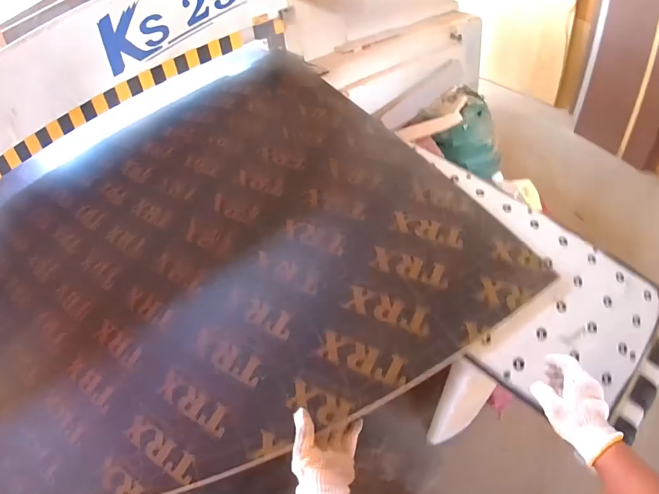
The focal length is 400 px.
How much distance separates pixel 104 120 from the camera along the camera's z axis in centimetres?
124.8

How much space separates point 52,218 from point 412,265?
39.52 inches

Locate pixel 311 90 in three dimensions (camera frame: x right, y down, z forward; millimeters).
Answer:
(-65, -536, 1286)

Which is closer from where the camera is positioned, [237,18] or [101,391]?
[101,391]

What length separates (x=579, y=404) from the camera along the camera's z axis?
404mm

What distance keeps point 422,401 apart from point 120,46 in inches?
64.93

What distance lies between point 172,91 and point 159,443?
1265 mm

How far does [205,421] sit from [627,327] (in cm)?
78.4

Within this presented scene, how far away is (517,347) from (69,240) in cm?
107.9

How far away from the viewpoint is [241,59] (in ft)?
5.007

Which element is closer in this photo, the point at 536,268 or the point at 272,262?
the point at 536,268

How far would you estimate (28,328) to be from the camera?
0.745 meters

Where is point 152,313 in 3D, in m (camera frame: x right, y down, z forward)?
(-0.364, 0.143, 0.747)

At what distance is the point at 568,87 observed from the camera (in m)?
2.597

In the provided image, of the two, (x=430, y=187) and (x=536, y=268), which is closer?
(x=536, y=268)

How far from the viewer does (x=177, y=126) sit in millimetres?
1271

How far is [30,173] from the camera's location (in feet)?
3.670

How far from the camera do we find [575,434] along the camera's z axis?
399mm

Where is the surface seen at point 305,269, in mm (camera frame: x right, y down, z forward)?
(-47, 45, 789)

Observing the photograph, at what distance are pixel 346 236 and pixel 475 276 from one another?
0.278 meters

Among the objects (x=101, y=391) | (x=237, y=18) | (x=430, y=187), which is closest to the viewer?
(x=101, y=391)

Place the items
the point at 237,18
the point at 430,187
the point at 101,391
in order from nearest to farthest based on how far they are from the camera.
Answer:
the point at 101,391 < the point at 430,187 < the point at 237,18

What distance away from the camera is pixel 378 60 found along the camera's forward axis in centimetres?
161.0
